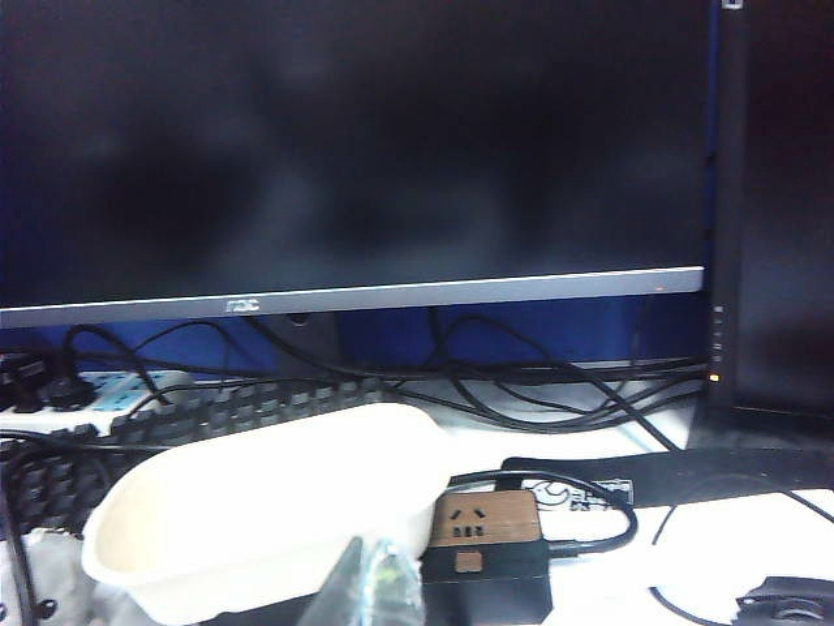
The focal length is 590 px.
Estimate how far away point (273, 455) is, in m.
0.374
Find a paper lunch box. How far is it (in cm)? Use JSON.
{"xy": [249, 523], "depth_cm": 36.4}
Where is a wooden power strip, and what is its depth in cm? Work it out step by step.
Pixel: (485, 526)
Opposite edges: (422, 562), (548, 555)
Span in the image = sqrt((548 - 422)^2 + (562 - 555)^2) = 126 px
Real span ≈ 6.7 cm
Depth = focal length * real span / span in the image = 590 * 6.7 / 126 = 31.4 cm
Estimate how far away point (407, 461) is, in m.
0.371
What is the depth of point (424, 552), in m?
0.325
